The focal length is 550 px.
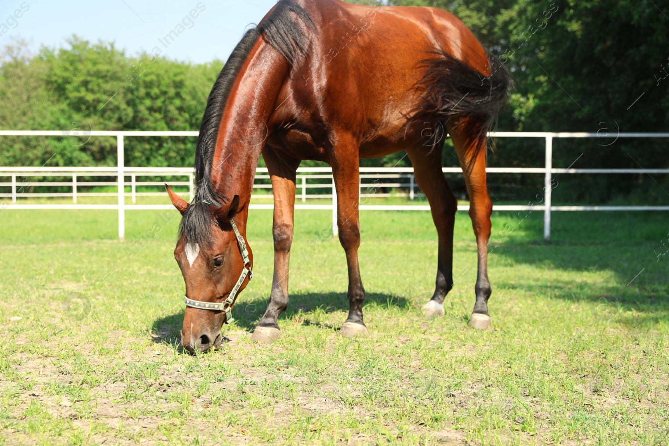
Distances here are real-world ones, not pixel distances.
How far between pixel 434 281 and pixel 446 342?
2.49 m

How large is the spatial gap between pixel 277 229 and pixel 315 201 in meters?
18.6

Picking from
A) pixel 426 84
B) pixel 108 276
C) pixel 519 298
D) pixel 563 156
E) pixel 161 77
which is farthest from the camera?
pixel 161 77

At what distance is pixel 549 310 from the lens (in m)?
4.68

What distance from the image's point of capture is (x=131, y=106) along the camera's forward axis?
2718 cm

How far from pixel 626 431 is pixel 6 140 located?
23.1 m

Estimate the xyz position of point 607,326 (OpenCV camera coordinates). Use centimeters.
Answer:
(204, 77, 410)

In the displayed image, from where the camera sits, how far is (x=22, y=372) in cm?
298

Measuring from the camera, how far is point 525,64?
76.8 ft

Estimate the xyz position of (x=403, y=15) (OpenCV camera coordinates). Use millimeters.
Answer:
(576, -1737, 4603)

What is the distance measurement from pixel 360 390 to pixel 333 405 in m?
0.23

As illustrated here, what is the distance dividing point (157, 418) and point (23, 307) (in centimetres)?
290

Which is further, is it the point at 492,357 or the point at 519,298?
the point at 519,298

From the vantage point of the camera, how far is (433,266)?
7.44 m

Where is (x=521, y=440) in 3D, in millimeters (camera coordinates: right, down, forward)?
(731, 849, 2156)

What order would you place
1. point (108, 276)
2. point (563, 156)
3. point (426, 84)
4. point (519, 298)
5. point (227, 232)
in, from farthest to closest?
point (563, 156), point (108, 276), point (519, 298), point (426, 84), point (227, 232)

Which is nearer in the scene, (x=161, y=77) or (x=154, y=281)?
(x=154, y=281)

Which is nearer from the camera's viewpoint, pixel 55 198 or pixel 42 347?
pixel 42 347

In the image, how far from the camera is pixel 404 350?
11.3 ft

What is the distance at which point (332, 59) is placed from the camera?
3.65 m

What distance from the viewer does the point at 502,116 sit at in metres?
25.8

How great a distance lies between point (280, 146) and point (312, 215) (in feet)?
40.3

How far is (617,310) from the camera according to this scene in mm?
4697
